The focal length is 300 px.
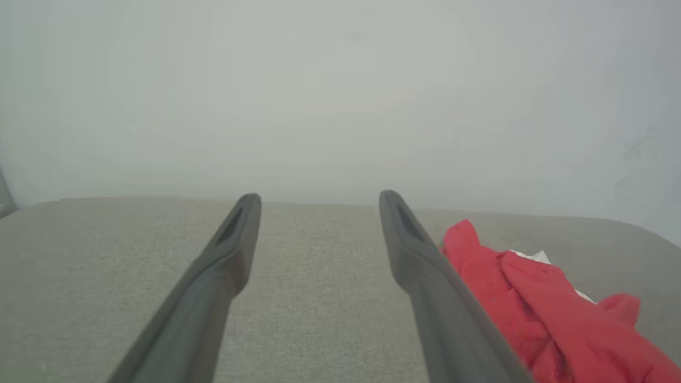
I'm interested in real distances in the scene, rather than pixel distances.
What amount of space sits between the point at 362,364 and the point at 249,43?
48.7 cm

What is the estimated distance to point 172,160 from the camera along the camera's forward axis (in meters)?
0.565

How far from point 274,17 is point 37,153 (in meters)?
0.507

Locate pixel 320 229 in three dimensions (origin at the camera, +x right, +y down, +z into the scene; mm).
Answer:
(-28, 50, 404)

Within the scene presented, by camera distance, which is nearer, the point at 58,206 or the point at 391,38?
the point at 58,206

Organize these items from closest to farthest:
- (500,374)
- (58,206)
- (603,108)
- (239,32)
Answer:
(500,374)
(58,206)
(239,32)
(603,108)

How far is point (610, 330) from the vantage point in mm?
214

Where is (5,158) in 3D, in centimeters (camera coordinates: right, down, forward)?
(-63.1, -6.1, 51.9)

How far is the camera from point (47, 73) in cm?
46.3

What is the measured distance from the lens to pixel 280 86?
1.734 feet

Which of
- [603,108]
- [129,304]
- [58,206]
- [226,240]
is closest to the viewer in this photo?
[226,240]

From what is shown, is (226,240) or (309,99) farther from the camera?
(309,99)

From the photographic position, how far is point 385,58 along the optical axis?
20.85 inches

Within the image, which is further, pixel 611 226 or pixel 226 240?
pixel 611 226

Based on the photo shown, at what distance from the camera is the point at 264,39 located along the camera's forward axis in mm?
490

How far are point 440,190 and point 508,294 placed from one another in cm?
41.0

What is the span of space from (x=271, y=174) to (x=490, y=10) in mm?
502

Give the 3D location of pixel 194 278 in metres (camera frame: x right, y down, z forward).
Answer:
(-0.034, 0.021, 0.070)

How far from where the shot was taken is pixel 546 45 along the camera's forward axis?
559mm

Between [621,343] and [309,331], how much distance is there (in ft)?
0.750

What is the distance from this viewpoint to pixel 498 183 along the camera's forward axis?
0.690 meters

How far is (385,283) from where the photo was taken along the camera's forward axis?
0.325 meters

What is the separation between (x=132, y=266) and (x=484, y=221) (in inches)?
18.95
